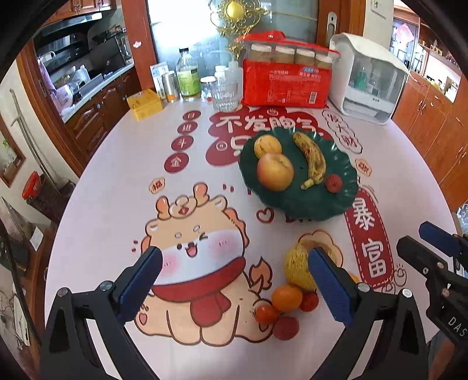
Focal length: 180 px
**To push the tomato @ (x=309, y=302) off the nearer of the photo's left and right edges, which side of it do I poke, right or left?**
left

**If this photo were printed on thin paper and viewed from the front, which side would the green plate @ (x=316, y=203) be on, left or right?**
right

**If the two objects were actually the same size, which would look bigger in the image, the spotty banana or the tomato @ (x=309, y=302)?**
the tomato

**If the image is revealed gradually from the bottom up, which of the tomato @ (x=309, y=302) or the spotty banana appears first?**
the tomato

